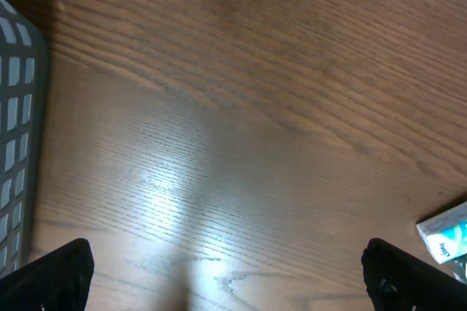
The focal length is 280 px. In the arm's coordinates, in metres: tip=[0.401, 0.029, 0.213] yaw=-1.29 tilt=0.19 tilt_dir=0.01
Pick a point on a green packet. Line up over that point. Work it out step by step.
Green packet: pixel (460, 230)
Spot straight below the gripper: (213, 133)
Error right in the image ≈ 0.288 m
Error up in the image ≈ -0.110 m
Image right, in the arm's axes = (cos(yaw), sin(yaw)) = (cos(-1.29), sin(-1.29)) = (0.277, -0.961)
Image up, in the arm's axes = (-sin(yaw), cos(yaw)) = (0.961, 0.277)
Move = error right × image right + error up × image up = 0.288 × (0.277, -0.961) + (-0.110) × (0.961, 0.277) = (-0.026, -0.307) m
Target = tip + move = (0.401, 0.029) + (-0.026, -0.307) = (0.375, -0.278) m
Length of the move = √((-0.026)² + (-0.307)²) = 0.308 m
Lined up already (within 0.02 m)? 0.308 ≥ 0.02, so no
